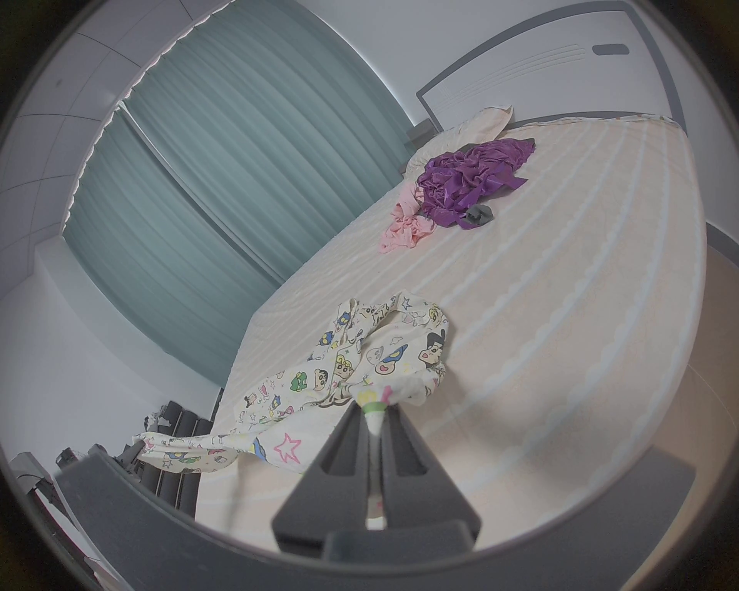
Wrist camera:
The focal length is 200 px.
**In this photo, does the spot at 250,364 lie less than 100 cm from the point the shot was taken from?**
yes

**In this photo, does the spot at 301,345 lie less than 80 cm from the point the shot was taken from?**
yes

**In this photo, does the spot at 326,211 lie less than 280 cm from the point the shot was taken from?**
yes

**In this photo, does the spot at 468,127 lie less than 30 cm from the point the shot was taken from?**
no

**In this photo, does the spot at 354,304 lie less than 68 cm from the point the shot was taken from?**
yes

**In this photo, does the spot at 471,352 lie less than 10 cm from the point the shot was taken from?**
no

